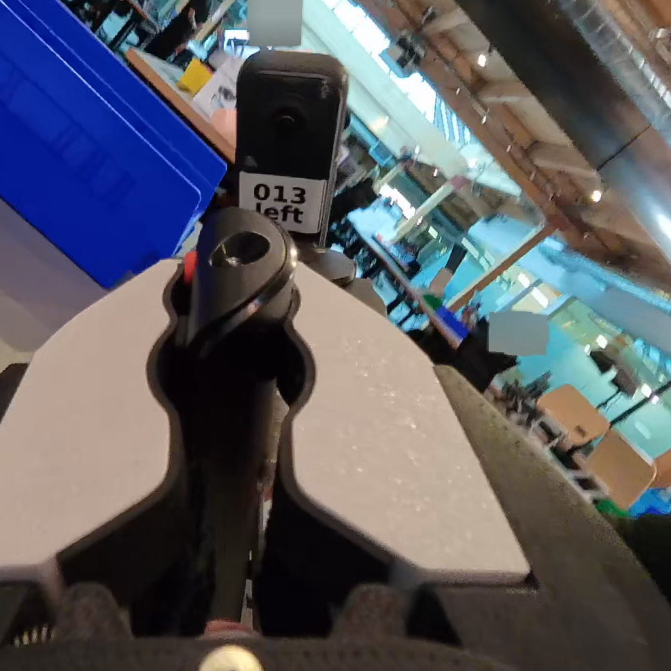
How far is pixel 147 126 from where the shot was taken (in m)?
0.50

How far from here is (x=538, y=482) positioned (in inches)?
3.14

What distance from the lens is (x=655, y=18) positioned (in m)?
4.15

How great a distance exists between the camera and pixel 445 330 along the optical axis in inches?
164.69

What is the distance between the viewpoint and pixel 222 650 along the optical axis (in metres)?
0.05

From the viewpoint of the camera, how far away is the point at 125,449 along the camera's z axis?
73mm

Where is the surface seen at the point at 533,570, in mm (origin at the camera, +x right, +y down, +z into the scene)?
(21, 26, 69)

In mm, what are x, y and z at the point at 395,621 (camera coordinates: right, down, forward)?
(5, 30, 61)

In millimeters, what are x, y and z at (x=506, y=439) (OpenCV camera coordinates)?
(22, 15, 86)

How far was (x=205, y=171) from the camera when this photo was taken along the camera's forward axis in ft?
1.72

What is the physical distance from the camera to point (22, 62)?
0.29 metres

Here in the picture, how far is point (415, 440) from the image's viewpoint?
0.08 metres
